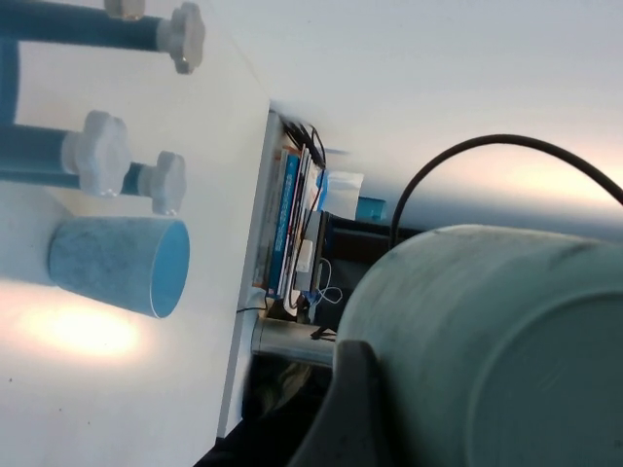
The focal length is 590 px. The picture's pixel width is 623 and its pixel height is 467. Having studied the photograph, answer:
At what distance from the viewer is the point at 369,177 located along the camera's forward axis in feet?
2.62

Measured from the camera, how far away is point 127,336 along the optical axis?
405 mm

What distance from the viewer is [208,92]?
476mm

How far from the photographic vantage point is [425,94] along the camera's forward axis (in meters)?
0.53

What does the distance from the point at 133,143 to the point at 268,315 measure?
35.7 centimetres

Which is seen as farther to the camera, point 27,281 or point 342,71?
point 342,71

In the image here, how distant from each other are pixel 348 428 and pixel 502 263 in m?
0.04

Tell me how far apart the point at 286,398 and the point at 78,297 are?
40.3 cm

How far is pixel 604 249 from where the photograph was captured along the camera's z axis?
88 millimetres

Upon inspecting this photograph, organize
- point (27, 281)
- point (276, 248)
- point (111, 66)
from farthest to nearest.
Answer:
point (276, 248) > point (111, 66) > point (27, 281)

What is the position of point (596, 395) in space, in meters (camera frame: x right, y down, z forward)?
(0.039, 0.021, 0.080)

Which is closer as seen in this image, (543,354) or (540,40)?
(543,354)

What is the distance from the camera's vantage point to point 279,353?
0.66 metres

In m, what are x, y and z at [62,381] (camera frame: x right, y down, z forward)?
(-0.141, 0.081, 0.340)

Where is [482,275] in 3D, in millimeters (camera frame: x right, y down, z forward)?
(27, 5, 92)

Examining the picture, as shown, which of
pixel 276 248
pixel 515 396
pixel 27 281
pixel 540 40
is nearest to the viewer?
pixel 515 396

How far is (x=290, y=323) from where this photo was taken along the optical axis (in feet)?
2.20

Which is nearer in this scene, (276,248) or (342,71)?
(342,71)

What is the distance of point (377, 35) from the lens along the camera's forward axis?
1.469ft

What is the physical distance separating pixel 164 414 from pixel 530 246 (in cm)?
44.0

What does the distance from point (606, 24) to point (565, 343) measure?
37.5 centimetres

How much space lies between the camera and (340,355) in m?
0.11
